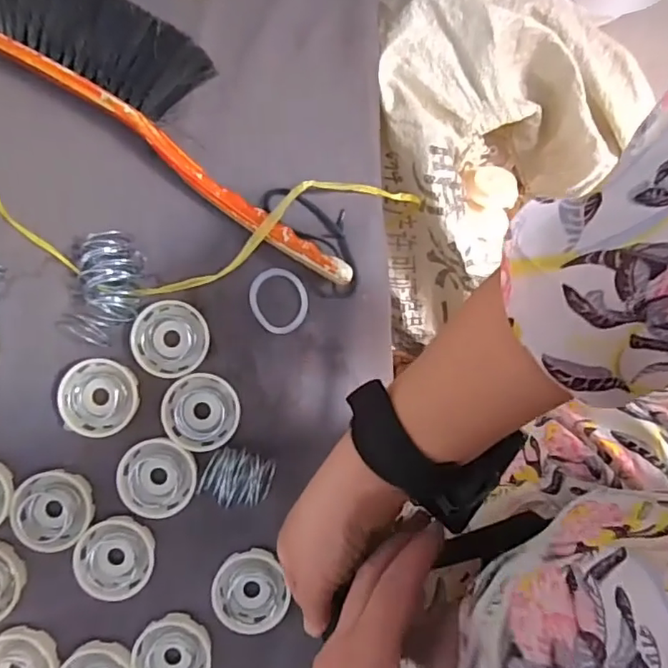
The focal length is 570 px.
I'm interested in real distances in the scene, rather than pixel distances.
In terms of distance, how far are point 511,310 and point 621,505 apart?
0.294ft

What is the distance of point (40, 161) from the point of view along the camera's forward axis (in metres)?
0.455

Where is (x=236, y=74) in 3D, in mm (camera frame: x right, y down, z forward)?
(-85, -224, 476)

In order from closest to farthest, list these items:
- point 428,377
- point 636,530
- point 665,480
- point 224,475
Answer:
point 636,530 < point 428,377 < point 665,480 < point 224,475

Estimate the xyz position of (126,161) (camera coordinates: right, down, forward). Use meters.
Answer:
(-0.173, -0.144, 0.459)

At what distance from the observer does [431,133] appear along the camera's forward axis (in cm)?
49.1

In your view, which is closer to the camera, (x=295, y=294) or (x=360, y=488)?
(x=360, y=488)

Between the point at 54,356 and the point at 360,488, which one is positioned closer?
the point at 360,488

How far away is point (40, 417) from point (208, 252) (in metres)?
0.193

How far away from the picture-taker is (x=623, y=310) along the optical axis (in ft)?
0.663

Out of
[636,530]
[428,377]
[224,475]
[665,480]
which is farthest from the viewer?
[224,475]

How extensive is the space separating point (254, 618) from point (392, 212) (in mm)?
383

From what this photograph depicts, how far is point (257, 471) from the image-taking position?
17.84 inches

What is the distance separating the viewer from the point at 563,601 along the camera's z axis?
202 millimetres

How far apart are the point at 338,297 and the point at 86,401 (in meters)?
0.223

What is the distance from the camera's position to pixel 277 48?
480mm

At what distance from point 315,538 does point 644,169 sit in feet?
0.724

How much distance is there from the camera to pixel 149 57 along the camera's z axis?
0.426 m

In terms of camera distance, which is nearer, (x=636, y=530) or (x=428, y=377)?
(x=636, y=530)

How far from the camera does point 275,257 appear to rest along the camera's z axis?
47.1cm

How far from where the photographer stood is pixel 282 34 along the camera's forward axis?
48.0 centimetres

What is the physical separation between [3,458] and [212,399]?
174 mm

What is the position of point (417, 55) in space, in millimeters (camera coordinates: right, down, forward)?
(74, -251, 503)
